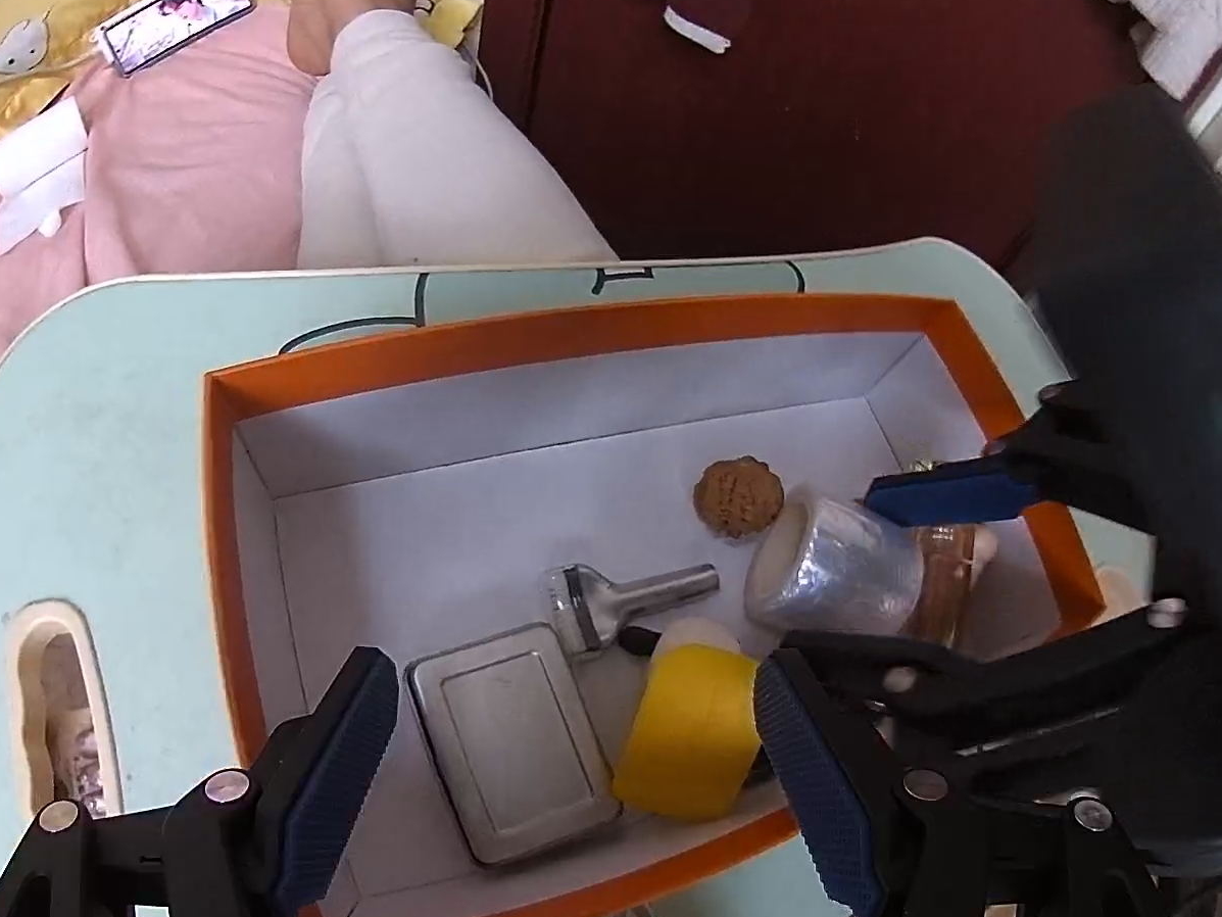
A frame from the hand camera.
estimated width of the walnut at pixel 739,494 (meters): 0.028
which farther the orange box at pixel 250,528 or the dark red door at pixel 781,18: dark red door
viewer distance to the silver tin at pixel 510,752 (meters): 0.142
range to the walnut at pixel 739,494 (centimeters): 18.9
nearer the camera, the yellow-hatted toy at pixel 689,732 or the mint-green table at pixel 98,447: yellow-hatted toy
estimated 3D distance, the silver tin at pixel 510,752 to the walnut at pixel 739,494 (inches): 4.0
